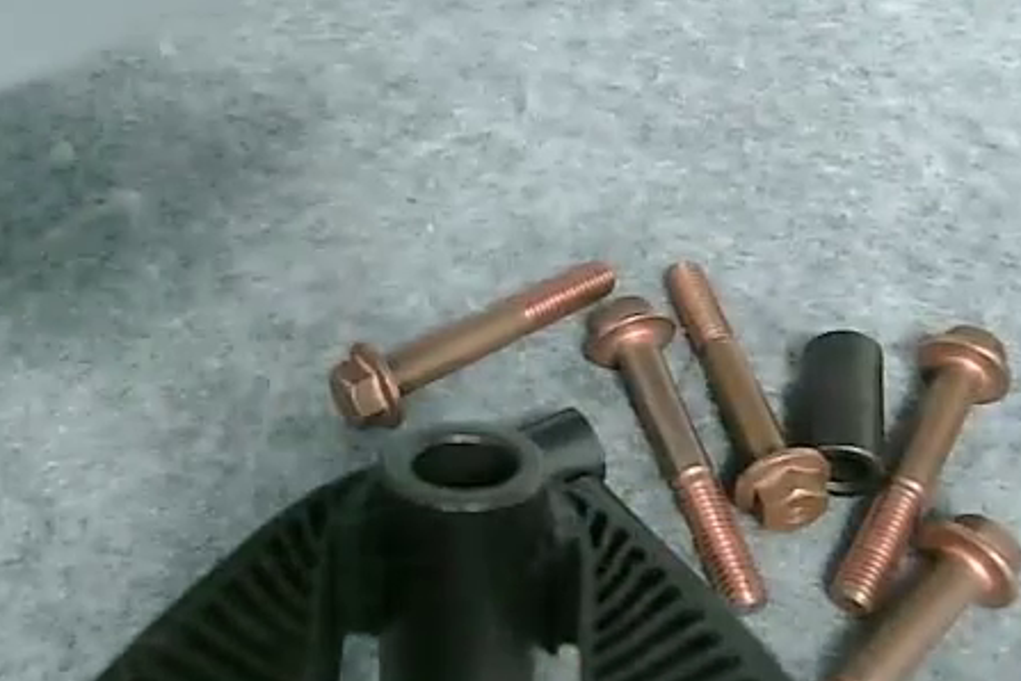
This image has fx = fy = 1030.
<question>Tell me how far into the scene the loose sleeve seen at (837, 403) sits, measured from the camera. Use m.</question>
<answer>Measured from the camera, the loose sleeve seen at (837, 403) is 0.218m away.</answer>
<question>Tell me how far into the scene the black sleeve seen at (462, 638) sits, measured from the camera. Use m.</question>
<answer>Measured from the camera, the black sleeve seen at (462, 638) is 0.117m away.</answer>
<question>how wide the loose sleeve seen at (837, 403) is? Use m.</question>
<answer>The real-world width of the loose sleeve seen at (837, 403) is close to 0.022m.</answer>
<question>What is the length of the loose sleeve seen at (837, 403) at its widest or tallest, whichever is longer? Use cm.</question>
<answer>The estimate for the length of the loose sleeve seen at (837, 403) is 3.6cm.</answer>
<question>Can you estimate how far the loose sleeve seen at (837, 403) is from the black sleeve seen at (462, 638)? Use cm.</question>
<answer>The distance separating the black sleeve seen at (462, 638) and the loose sleeve seen at (837, 403) is roughly 12.7cm.</answer>
